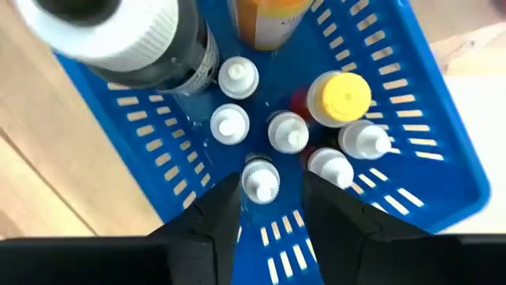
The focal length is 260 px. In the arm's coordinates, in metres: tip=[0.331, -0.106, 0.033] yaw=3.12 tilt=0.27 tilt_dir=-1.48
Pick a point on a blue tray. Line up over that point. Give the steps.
Blue tray: pixel (359, 36)
Spot straight below the gripper: (276, 185)
Gap right in the picture ≈ 0.036 m
Gap up in the picture ≈ 0.064 m
Picture right, in the arm's axes = (cos(yaw), sin(yaw)) = (cos(3.12), sin(3.12)) = (-1.000, 0.022)
Picture up, in the arm's axes = (-sin(yaw), cos(yaw)) = (-0.022, -1.000)
Move = gap right × picture right + gap up × picture up = 0.036 × (-1.000, 0.022) + 0.064 × (-0.022, -1.000) = (-0.037, -0.063) m
Target = tip + move = (0.331, -0.106) + (-0.037, -0.063) = (0.294, -0.169) m
Length of the move = √((-0.037)² + (-0.063)²) = 0.073 m
Lined up to begin with (within 0.02 m)? 0.073 ≥ 0.02, so no
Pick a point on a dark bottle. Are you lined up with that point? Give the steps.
Dark bottle: pixel (143, 42)
Spot straight below the gripper: (276, 185)
Gap right in the picture ≈ -0.030 m
Gap up in the picture ≈ 0.043 m
Picture right, in the arm's axes = (cos(yaw), sin(yaw)) = (cos(3.12), sin(3.12)) = (-1.000, 0.022)
Picture up, in the arm's axes = (-sin(yaw), cos(yaw)) = (-0.022, -1.000)
Move = gap right × picture right + gap up × picture up = -0.030 × (-1.000, 0.022) + 0.043 × (-0.022, -1.000) = (0.029, -0.044) m
Target = tip + move = (0.331, -0.106) + (0.029, -0.044) = (0.360, -0.150) m
Length of the move = √(0.029² + (-0.044)²) = 0.053 m
Lined up (within 0.02 m)? 0.053 ≥ 0.02, so no
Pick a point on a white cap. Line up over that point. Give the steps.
White cap: pixel (229, 118)
Spot straight below the gripper: (276, 185)
Gap right in the picture ≈ -0.020 m
Gap up in the picture ≈ 0.029 m
Picture right, in the arm's axes = (cos(yaw), sin(yaw)) = (cos(3.12), sin(3.12)) = (-1.000, 0.022)
Picture up, in the arm's axes = (-sin(yaw), cos(yaw)) = (-0.022, -1.000)
Move = gap right × picture right + gap up × picture up = -0.020 × (-1.000, 0.022) + 0.029 × (-0.022, -1.000) = (0.019, -0.029) m
Target = tip + move = (0.331, -0.106) + (0.019, -0.029) = (0.350, -0.135) m
Length of the move = √(0.019² + (-0.029)²) = 0.035 m
Lined up to begin with (within 0.02 m)? 0.035 ≥ 0.02, so no
